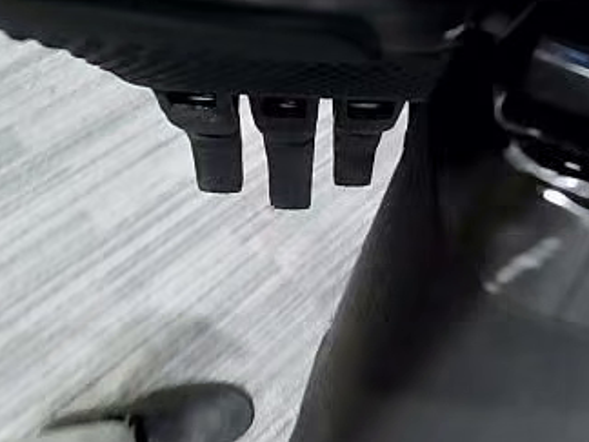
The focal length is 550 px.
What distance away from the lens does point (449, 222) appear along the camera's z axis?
0.238 feet

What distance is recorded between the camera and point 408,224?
8.1cm

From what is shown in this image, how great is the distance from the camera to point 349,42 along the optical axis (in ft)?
0.224

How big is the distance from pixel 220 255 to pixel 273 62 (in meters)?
0.531

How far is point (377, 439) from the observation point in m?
0.093

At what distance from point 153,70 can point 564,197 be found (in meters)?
0.060

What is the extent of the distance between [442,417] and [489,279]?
0.083ft

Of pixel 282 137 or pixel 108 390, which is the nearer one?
pixel 282 137

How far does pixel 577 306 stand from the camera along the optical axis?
66 millimetres

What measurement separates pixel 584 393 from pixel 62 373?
0.545 m

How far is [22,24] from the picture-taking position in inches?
2.76

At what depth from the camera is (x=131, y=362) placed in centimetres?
55.6

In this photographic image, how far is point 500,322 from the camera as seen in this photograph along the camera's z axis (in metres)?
0.070

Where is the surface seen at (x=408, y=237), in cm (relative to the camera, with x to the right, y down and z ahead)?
(1.7, 0.2, 8.1)

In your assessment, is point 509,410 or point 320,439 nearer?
point 509,410

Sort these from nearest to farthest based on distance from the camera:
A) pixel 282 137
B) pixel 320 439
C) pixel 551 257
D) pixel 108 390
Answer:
1. pixel 551 257
2. pixel 320 439
3. pixel 282 137
4. pixel 108 390

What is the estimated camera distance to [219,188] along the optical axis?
17.3cm

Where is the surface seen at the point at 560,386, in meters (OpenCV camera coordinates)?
(0.035, 0.022, 0.071)

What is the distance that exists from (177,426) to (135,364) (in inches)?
2.86

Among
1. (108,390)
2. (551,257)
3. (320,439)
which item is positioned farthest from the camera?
(108,390)

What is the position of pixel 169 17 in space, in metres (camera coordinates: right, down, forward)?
(-0.014, -0.023, 0.065)

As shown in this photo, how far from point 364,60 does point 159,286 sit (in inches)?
20.89

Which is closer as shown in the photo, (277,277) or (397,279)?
(397,279)
